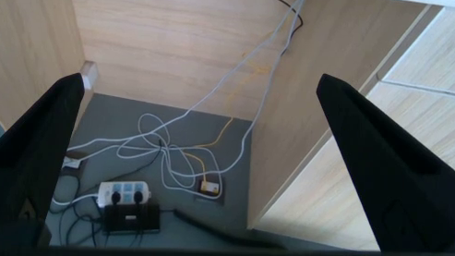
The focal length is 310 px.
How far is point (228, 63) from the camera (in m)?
1.13
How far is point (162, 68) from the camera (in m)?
1.20
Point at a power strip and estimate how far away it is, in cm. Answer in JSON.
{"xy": [127, 194], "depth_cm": 111.8}
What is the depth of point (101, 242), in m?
1.05
